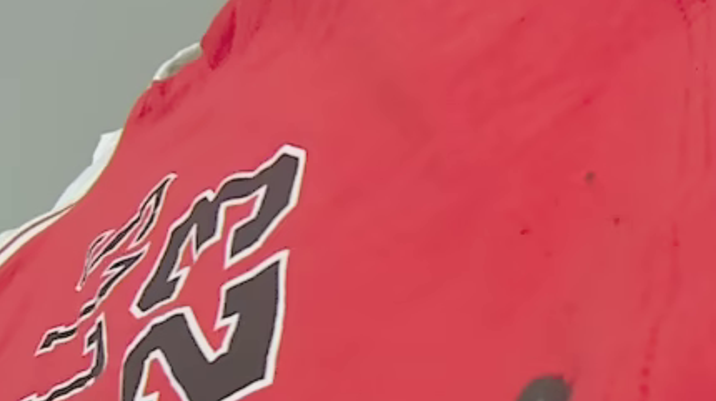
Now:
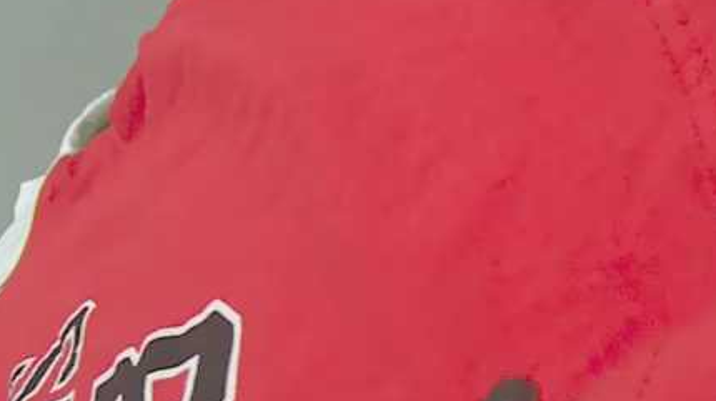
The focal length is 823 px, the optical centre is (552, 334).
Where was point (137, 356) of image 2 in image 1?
[213, 195]
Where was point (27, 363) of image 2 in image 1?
[107, 234]
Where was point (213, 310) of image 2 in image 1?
[283, 153]
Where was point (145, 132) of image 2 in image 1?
[231, 56]
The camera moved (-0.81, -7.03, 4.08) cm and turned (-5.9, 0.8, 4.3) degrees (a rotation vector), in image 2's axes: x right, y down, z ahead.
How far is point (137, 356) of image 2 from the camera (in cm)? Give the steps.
Match in image 1: (213, 195)
Lens distortion: small
With the camera's turn undone = (213, 195) rotated by (5.9, -0.8, -4.3) degrees = (179, 132)
Shift in y = 132 - 356 = -224 px
Pixels from centre = 132 - 334 = -202 px
Depth = (focal length × move down - pixels from centre × move ahead) / shift = (823 × (-7.03) - (-202) × 4.08) / (-224) = (-5785.69 - (-824.16)) / (-224) = -4961.53 / (-224) = 22.1 cm
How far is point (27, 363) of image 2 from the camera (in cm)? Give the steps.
Match in image 1: (107, 234)
Lens distortion: small
With the camera's turn undone = (107, 234) rotated by (5.9, -0.8, -4.3) degrees = (75, 181)
Shift in y = 181 - 363 = -182 px
Pixels from centre = 181 - 334 = -153 px
Depth = (focal length × move down - pixels from centre × move ahead) / shift = (823 × (-7.03) - (-153) × 4.08) / (-182) = (-5785.69 - (-624.24)) / (-182) = -5161.45 / (-182) = 28.4 cm
